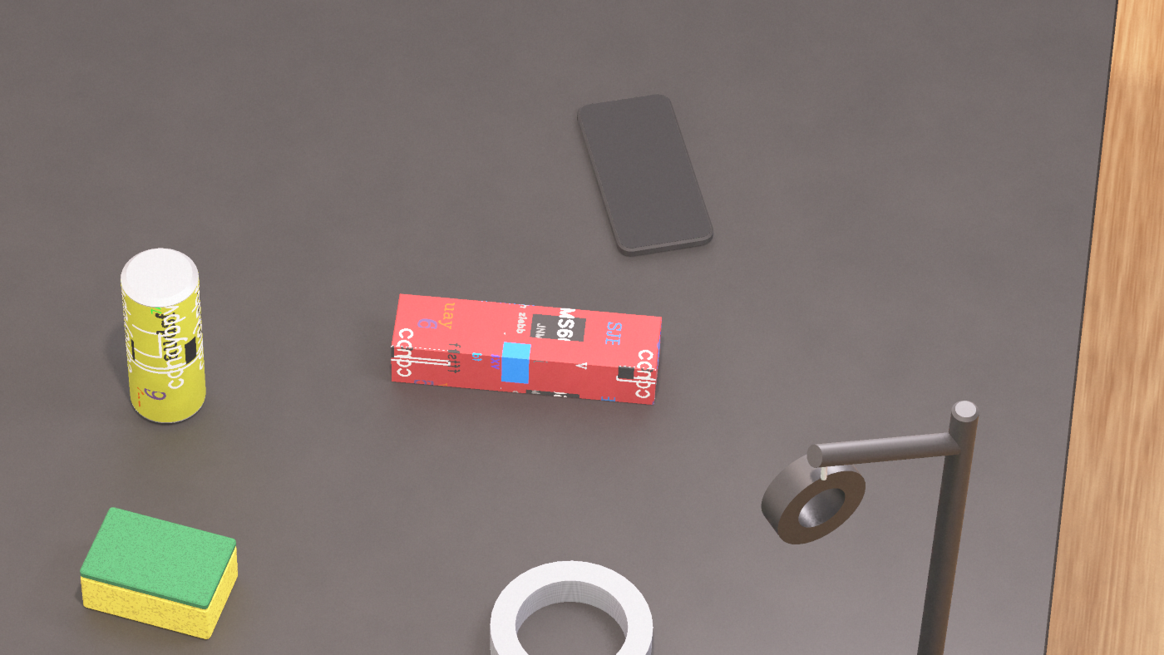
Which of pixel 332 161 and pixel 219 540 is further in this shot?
pixel 332 161

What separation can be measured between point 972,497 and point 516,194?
1.387ft

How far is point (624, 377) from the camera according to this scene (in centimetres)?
312.5

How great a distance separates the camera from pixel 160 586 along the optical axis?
2.982 meters

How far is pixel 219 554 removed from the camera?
3.000 meters

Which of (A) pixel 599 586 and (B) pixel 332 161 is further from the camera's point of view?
(B) pixel 332 161

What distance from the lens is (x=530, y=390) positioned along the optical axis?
3.146 metres

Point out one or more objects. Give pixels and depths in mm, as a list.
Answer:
- box (526, 349): 3125 mm
- phone (644, 174): 3276 mm

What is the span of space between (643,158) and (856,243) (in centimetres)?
17.2

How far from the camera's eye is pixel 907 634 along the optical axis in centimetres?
302.2

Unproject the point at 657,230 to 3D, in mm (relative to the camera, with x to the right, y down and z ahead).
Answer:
(55, -71, 3241)

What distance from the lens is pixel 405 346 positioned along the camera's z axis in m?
3.124

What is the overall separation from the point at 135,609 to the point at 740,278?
0.524m

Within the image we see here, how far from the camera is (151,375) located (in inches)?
121.27

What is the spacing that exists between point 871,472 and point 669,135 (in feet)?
1.113

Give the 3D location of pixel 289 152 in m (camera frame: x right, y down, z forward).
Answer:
(-0.216, -0.130, 3.293)

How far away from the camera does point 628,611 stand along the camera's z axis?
9.838ft

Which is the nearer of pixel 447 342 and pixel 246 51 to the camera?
pixel 447 342
